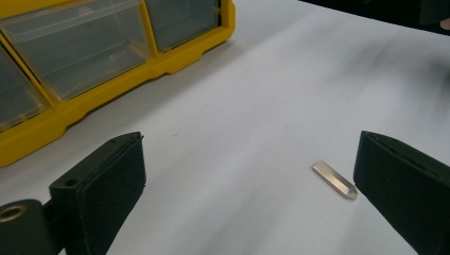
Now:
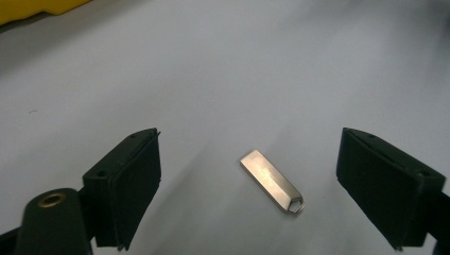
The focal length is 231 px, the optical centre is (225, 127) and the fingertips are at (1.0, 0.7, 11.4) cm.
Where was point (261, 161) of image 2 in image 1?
[327, 167]
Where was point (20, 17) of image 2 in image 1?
[154, 77]
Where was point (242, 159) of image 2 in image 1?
[314, 166]
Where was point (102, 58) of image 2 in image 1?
[209, 102]
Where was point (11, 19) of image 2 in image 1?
[148, 78]
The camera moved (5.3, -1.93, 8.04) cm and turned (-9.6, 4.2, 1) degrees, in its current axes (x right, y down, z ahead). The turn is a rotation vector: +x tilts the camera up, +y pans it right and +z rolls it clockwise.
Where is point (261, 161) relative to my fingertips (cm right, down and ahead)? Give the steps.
Same point in image 1: (327, 167)
Lens distortion: small
Without the rotation = (327, 167) rotated by (9.6, -4.2, -1) degrees = (306, 126)
Disparity in x = 306 - 261 = 45 px
Pixels from centre = 306 - 225 = 81 px
Depth = (focal length * move right - pixels from centre * move ahead) / disparity = (231 * 5.3 - 81 * 8.04) / 45 = (1224.3 - 651.24) / 45 = 573.06 / 45 = 12.7 cm
Right of the camera = (x - centre x) * depth / focal length = (261 - 225) * 12.7 / 231 = 2.0 cm
Down from the camera = (y - centre y) * depth / focal length = (161 - 127) * 12.7 / 231 = 1.9 cm
Offset = (right, down, depth) - fingertips = (2.0, 1.9, 12.7) - (1.0, 0.7, 11.4) = (1.0, 1.2, 1.3) cm
Between the fingers? maybe
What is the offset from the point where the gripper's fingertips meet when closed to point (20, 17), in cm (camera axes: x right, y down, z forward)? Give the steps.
Same point in image 1: (154, 77)
Lens distortion: small
Without the rotation = (154, 77) rotated by (9.6, -4.2, -1) degrees = (129, 34)
Disparity in x = 129 - 20 = 109 px
Pixels from centre = 129 - 225 = -96 px
Depth = (focal length * move right - pixels from centre * move ahead) / disparity = (231 * 5.3 - (-96) * 8.04) / 109 = (1224.3 - (-771.84)) / 109 = 1996.14 / 109 = 18.3 cm
Right of the camera ≈ -16.4 cm
Down from the camera ≈ -8.8 cm
Offset = (right, down, depth) - fingertips = (-16.4, -8.8, 18.3) - (1.0, 0.7, 11.4) = (-17.4, -9.5, 6.9) cm
Between the fingers? no
